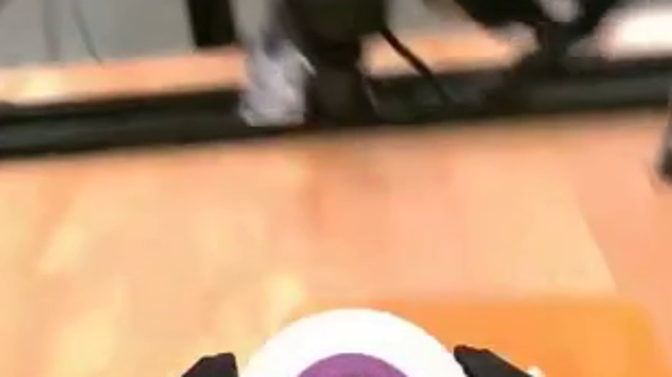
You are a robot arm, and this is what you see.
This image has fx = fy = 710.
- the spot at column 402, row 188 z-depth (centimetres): 55.7
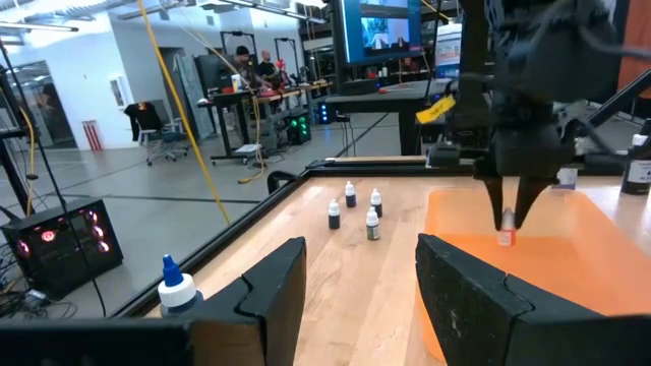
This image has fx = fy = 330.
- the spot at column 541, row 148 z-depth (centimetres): 28.6
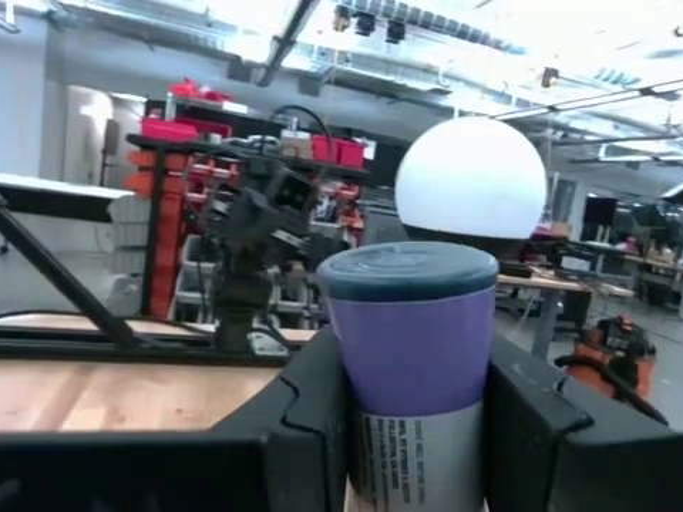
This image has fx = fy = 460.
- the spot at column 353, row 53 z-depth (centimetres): 469.5
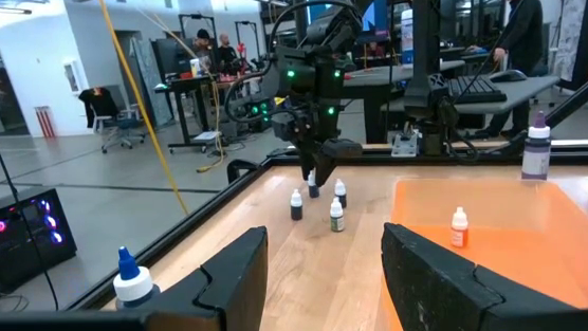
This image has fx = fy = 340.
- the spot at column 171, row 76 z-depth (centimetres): 364.4
